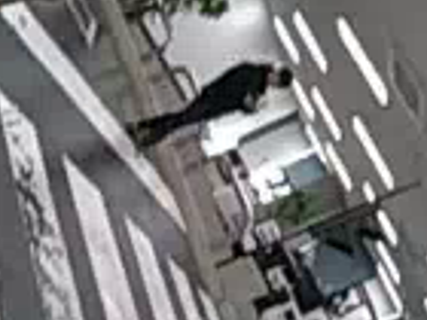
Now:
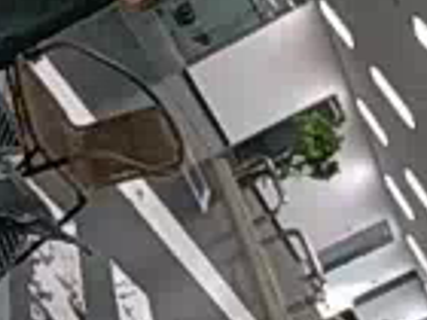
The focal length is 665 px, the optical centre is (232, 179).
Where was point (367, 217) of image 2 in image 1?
[254, 59]
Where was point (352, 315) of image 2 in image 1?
[235, 153]
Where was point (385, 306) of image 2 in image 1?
[267, 145]
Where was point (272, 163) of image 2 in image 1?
out of view
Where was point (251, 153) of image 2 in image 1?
out of view
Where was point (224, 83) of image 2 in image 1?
out of view
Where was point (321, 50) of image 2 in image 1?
out of view
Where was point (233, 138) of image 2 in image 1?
out of view
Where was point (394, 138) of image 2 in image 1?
out of view
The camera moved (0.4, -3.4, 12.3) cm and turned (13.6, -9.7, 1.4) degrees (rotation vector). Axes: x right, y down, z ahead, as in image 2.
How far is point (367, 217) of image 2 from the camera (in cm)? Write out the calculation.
In image 1: (254, 59)
Lens distortion: small
Without the rotation = (254, 59) rotated by (-13.6, 9.7, -1.4) degrees = (367, 216)
Shift in y = 216 - 217 = -1 px, too small to triangulate
Estimated depth ~ 900.9 cm
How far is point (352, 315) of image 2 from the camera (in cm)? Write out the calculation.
In image 1: (235, 153)
Lens distortion: small
Without the rotation = (235, 153) rotated by (-13.6, 9.7, -1.4) degrees = (352, 312)
Shift in y = 312 - 315 = -3 px, too small to triangulate
Estimated depth ~ 882.1 cm
